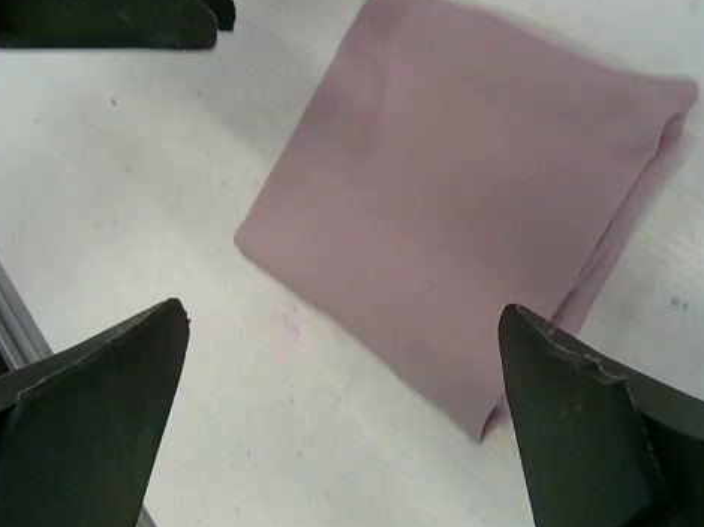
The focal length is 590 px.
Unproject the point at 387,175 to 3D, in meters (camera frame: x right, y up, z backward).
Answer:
(0.021, 0.052, -0.348)

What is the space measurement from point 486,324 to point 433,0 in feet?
0.627

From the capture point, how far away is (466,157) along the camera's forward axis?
0.322m

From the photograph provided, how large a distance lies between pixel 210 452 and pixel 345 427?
11.4cm

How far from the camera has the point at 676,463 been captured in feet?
0.216

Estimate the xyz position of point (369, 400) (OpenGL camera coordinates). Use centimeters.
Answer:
(1.0, -8.0, -34.2)

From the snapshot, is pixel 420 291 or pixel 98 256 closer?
pixel 420 291

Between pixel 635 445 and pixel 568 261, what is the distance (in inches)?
8.81

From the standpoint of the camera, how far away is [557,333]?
0.397 feet

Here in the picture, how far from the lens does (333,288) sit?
0.362 meters

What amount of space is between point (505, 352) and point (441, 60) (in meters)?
0.235

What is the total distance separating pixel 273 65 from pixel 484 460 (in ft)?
0.947

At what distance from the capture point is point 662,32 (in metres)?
0.271

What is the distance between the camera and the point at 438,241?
12.86 inches

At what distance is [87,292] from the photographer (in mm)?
499

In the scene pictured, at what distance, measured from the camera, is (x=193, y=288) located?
16.90 inches

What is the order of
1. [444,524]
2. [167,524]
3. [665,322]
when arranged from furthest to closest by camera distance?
1. [167,524]
2. [444,524]
3. [665,322]

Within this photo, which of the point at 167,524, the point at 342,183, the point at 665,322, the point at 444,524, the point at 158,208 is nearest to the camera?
the point at 665,322

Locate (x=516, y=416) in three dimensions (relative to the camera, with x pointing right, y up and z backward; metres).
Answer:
(0.038, -0.036, -0.136)

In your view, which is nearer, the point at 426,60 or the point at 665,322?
the point at 665,322

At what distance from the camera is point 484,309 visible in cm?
30.9

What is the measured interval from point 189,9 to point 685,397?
0.192 meters

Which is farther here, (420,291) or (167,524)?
(167,524)
